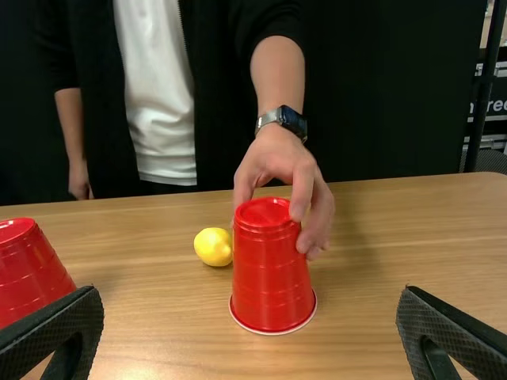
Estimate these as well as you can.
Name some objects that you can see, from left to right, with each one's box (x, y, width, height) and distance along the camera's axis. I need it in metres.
- yellow lemon: [194, 227, 38, 40]; 0.391 m
- wrist watch: [255, 105, 52, 38]; 0.361 m

